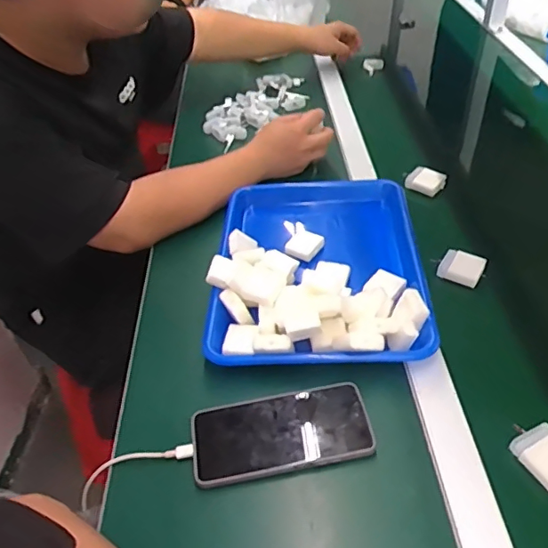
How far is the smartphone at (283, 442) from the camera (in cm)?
50.2
